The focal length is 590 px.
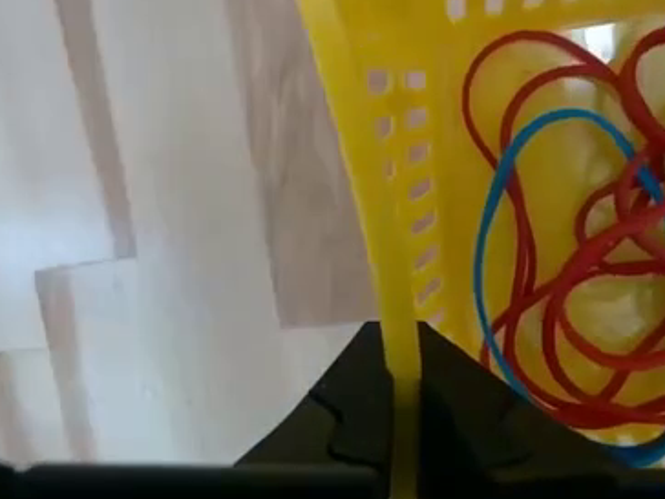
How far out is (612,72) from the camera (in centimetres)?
12.8

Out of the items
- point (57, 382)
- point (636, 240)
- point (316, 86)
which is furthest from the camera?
point (57, 382)

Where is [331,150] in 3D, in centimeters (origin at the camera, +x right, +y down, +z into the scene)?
(0.0, -2.5, 15.3)

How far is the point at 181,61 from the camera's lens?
6.47 inches

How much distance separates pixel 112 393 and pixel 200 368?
0.036 m

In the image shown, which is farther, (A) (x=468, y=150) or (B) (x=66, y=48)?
(B) (x=66, y=48)

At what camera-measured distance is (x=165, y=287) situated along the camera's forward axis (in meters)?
0.177

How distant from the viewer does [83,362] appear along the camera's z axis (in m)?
0.193

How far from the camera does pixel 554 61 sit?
0.132 meters

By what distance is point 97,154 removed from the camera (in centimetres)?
17.9

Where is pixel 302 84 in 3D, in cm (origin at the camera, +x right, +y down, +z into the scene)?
(-0.8, -4.2, 15.3)

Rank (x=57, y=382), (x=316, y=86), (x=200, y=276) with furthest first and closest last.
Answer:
1. (x=57, y=382)
2. (x=200, y=276)
3. (x=316, y=86)

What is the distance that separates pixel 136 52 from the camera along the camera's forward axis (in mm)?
169

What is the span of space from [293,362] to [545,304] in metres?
0.069

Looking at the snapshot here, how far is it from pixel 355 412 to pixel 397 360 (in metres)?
0.012

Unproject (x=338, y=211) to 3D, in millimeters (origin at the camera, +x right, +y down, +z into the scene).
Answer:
(2, -10, 154)

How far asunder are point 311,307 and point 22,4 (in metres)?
0.129

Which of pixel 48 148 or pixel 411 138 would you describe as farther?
pixel 48 148

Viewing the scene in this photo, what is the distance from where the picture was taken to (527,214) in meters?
0.138

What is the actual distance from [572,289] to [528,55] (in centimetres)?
5.5

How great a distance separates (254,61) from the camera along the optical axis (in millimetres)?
157

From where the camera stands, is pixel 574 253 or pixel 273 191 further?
pixel 273 191
